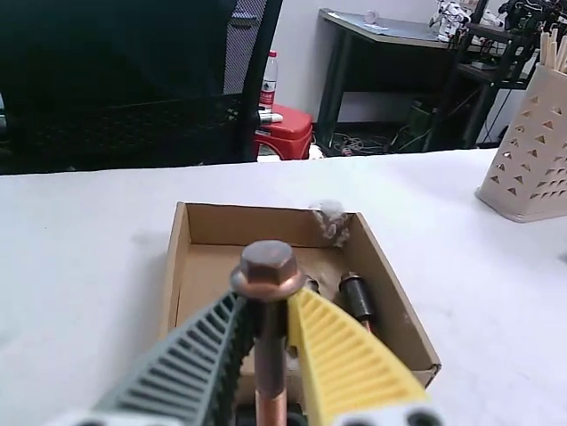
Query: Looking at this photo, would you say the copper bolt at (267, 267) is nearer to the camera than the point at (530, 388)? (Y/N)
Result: Y
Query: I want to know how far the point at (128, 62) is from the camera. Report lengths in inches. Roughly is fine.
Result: about 26 inches
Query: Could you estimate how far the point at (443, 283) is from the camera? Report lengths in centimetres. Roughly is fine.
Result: about 38 centimetres
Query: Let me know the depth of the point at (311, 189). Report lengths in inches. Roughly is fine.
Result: about 20 inches
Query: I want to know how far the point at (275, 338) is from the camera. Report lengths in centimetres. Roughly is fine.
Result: about 12 centimetres
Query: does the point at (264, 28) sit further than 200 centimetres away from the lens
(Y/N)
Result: N
